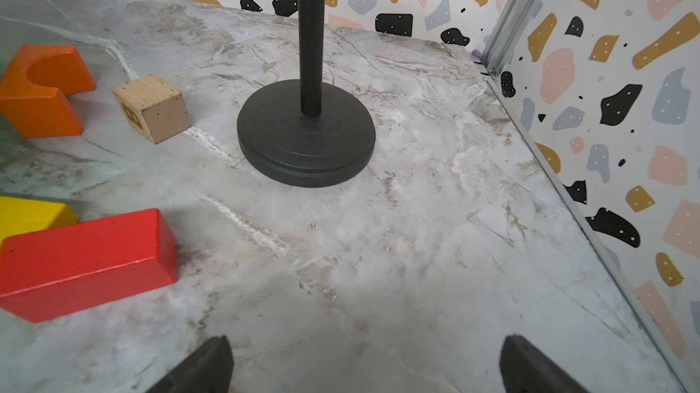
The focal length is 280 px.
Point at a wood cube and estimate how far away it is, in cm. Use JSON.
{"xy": [152, 108], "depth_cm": 19.0}
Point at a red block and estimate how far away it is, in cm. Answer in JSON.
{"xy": [82, 260], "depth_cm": 12.4}
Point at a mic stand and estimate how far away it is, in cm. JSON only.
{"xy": [307, 134], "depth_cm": 21.3}
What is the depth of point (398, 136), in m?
0.267
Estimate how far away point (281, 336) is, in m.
0.148
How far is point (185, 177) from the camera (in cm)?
19.4
